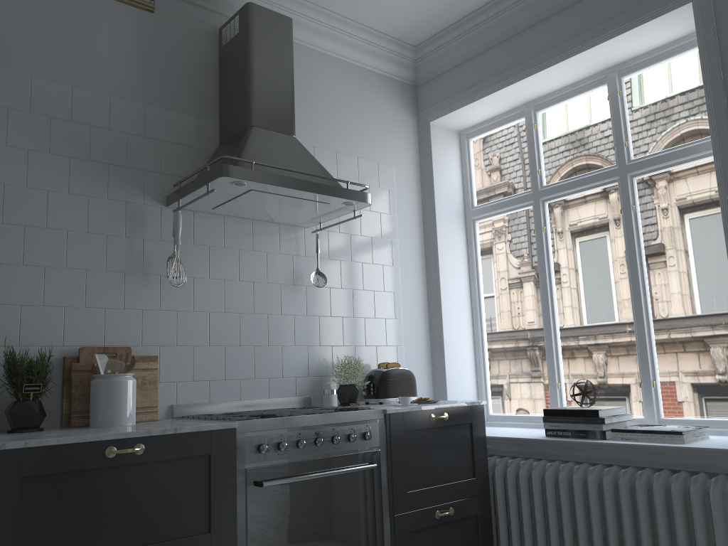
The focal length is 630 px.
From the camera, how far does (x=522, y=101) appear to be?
4003 mm

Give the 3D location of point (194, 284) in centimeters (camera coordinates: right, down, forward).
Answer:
(-83, 5, 308)

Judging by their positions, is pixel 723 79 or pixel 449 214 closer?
pixel 723 79

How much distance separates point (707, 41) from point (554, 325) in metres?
1.70

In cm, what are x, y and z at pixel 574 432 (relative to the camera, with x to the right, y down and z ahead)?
(106, 81, 318)

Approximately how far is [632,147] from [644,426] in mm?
1522

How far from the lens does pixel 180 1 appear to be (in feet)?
10.7

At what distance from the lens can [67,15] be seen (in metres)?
2.88

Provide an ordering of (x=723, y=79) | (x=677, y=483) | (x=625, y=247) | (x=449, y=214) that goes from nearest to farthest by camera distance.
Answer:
(x=677, y=483), (x=723, y=79), (x=625, y=247), (x=449, y=214)

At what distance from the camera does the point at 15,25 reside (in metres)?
2.73

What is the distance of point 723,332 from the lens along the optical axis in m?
3.09

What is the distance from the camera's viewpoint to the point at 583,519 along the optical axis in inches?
116

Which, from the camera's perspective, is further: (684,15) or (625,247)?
(625,247)

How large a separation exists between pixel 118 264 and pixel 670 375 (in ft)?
9.16

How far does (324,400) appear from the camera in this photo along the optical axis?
11.0ft

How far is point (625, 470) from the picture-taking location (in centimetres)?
284

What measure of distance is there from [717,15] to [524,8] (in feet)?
3.55

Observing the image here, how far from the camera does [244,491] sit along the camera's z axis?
2.43 metres

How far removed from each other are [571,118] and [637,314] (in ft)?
4.14

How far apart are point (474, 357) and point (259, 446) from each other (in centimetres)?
207

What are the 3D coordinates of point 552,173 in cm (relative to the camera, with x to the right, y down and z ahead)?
(117, -62, 390)

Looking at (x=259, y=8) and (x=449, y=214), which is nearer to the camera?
(x=259, y=8)

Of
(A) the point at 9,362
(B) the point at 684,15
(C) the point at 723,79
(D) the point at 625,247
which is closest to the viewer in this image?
(A) the point at 9,362
